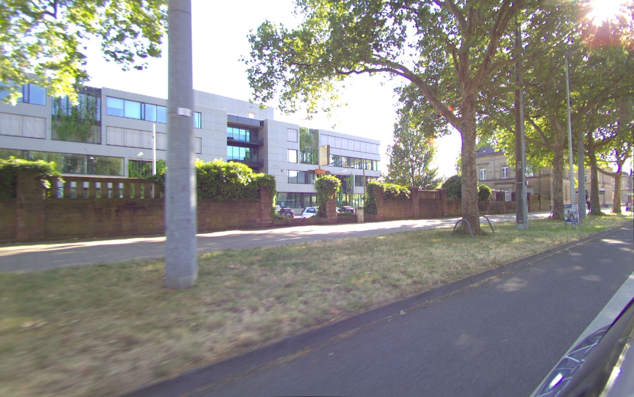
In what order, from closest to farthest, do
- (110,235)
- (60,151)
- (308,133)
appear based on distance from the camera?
1. (110,235)
2. (60,151)
3. (308,133)

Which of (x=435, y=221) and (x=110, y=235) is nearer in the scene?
(x=110, y=235)

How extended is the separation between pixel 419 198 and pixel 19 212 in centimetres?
2431

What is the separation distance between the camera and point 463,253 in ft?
27.2

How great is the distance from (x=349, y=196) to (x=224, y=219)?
56.7 metres

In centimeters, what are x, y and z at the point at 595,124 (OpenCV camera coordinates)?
(2442, -586, 2835)

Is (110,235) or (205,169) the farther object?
(205,169)

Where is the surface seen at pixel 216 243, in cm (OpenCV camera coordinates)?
(-325, 158, 1109)

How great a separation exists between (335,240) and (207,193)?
22.4 ft

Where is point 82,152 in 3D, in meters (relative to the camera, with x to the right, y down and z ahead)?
(-28.30, -4.99, 40.28)

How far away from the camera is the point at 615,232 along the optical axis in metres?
15.0

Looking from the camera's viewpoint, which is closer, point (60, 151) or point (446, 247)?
point (446, 247)

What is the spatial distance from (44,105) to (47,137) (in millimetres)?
3635

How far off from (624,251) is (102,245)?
15552mm

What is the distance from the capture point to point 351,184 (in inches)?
2805

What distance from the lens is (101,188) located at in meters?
12.6

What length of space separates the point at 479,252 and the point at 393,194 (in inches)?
610

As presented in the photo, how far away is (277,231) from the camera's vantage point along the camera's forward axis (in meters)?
15.5

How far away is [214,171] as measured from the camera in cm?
1518

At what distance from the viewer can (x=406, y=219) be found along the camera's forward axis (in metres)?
25.0

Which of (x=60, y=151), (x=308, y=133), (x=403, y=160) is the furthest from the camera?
(x=308, y=133)

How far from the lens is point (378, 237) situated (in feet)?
41.0

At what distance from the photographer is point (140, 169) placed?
44.5 meters
